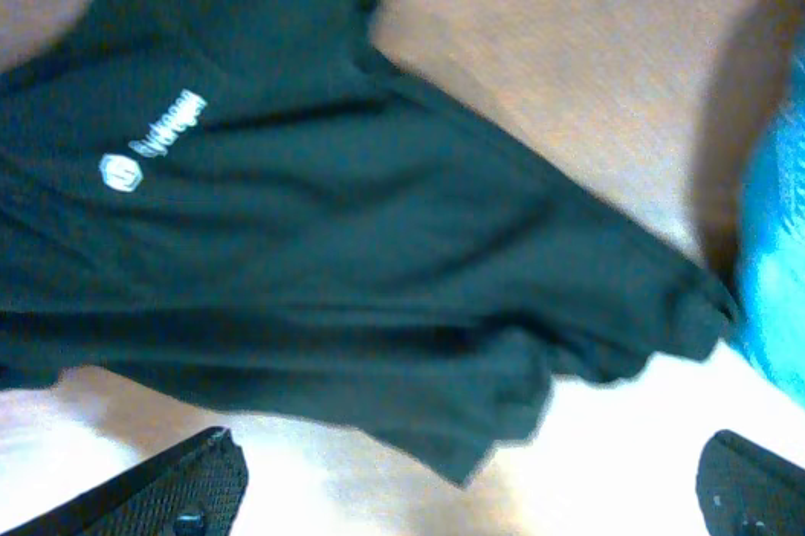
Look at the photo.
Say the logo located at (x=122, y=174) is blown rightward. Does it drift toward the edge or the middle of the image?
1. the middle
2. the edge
1.
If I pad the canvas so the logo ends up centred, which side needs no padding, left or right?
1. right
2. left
1.
